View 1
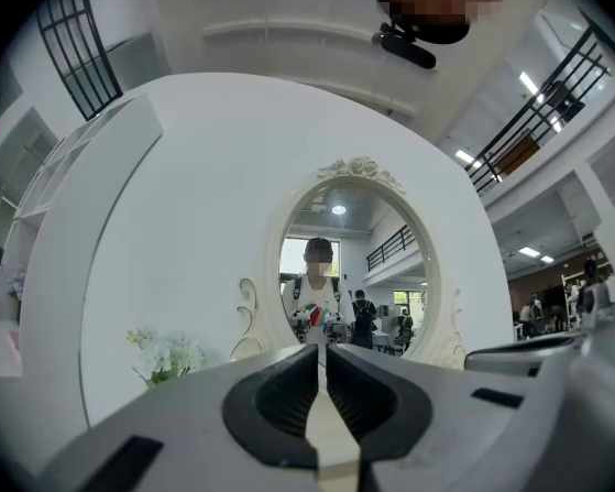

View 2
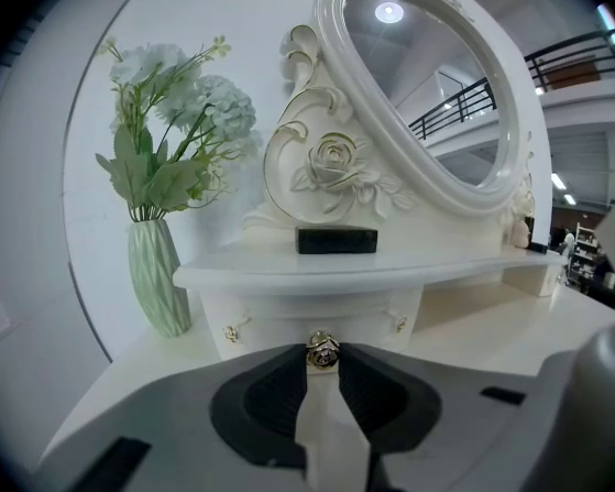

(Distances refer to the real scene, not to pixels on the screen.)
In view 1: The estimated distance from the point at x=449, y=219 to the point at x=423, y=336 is 473 millimetres.
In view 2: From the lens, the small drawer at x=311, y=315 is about 105 millimetres away.
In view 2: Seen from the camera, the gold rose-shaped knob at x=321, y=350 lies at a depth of 94 millimetres.
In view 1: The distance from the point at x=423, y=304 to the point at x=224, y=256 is 558 millimetres.
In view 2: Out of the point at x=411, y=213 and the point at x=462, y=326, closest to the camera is the point at x=462, y=326.
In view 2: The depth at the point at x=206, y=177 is 144 millimetres.
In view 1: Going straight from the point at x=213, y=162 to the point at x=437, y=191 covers 911 millimetres.
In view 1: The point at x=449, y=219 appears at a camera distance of 532 millimetres.
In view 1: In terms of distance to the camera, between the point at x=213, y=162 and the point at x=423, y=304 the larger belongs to the point at x=213, y=162.
